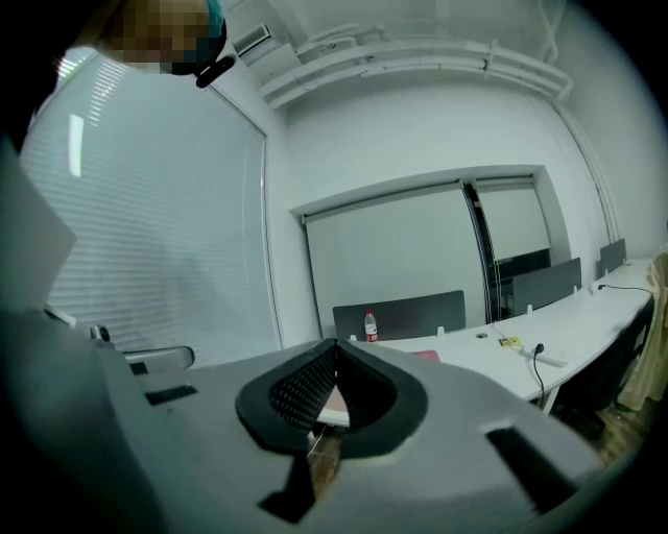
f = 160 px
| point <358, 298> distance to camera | 1127 mm |
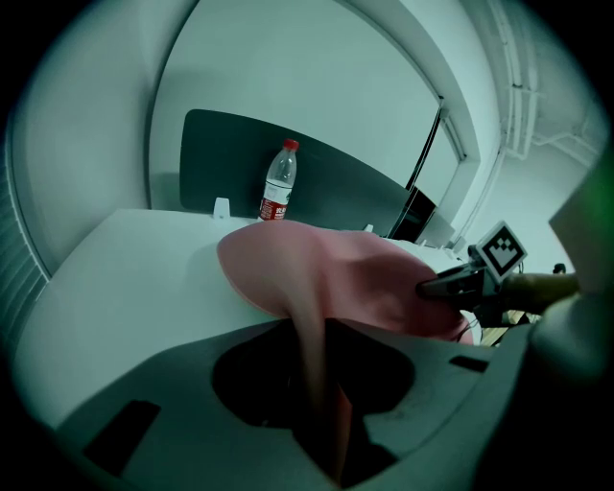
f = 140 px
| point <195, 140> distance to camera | 224 mm |
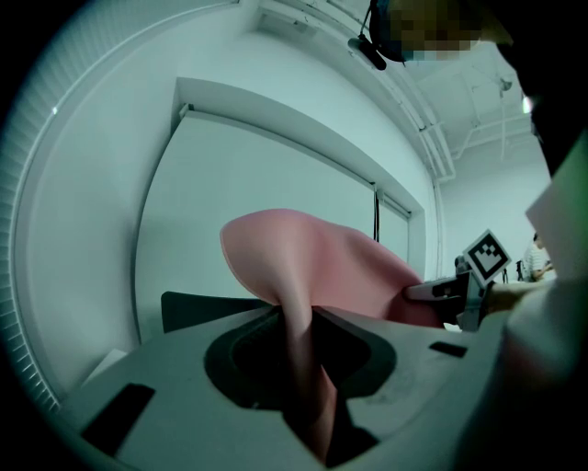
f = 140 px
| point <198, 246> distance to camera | 449 mm |
